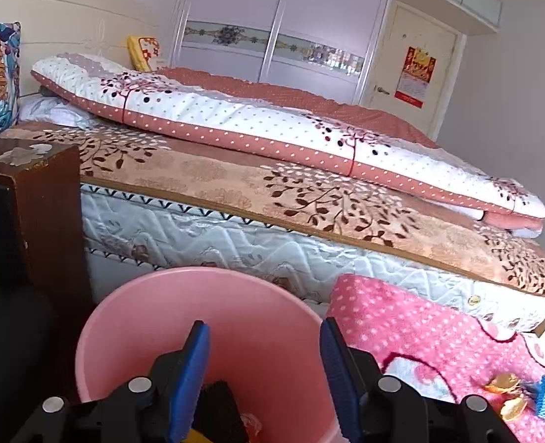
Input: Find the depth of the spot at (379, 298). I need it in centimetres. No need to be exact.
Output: I'd say 37 centimetres.
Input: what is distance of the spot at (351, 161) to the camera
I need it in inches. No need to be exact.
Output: Maybe 30 inches.
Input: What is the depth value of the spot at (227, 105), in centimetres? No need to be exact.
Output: 75 centimetres or so.
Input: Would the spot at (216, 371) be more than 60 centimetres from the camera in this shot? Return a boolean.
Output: False
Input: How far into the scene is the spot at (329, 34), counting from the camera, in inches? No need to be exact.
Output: The depth is 91 inches.
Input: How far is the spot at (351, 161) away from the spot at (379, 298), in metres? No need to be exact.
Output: 0.47 metres or so.
